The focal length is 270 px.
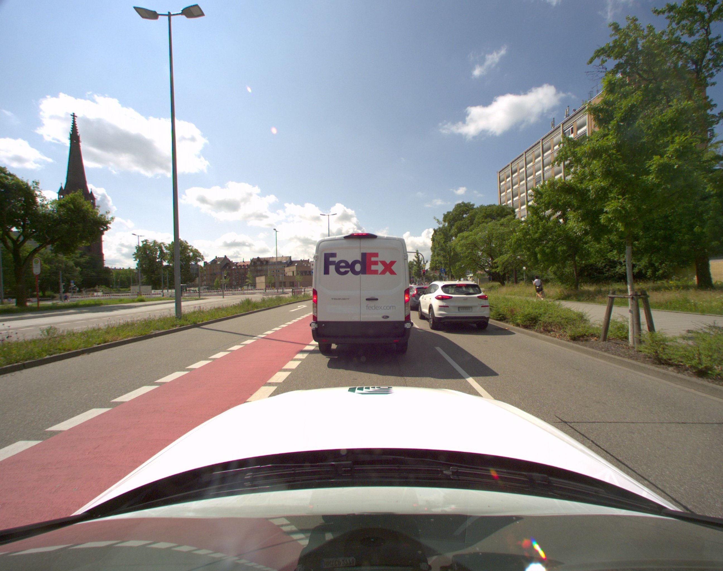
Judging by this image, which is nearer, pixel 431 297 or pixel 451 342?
pixel 451 342

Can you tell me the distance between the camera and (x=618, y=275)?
81.5 ft

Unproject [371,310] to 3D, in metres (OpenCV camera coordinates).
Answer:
(0.09, 0.51, 5.23)

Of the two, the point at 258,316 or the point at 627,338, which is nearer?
the point at 627,338

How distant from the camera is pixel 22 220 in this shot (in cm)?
2151

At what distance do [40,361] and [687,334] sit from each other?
1186 centimetres

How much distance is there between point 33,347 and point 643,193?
12855 millimetres

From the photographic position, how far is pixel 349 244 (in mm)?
5397

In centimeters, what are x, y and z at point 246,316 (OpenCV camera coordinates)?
(-591, 159, 1333)

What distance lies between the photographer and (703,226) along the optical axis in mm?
11953

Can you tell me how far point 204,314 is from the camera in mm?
12196

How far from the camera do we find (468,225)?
60061 mm

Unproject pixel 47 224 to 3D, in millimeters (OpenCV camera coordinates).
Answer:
(-24838, -4572, 21020)

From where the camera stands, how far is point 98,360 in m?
5.69

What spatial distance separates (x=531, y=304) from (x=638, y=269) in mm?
23543

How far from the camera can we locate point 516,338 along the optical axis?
7.48 metres

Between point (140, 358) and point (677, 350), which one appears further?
point (140, 358)

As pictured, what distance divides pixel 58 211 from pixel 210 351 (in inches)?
1111

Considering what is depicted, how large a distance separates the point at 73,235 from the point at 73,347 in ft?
81.0

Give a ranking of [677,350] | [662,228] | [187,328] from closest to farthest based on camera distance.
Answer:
[677,350] < [187,328] < [662,228]

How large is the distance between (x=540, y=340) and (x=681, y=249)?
12.6 m

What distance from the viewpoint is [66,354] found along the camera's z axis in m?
5.82

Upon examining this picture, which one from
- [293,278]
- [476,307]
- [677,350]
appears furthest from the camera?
[293,278]
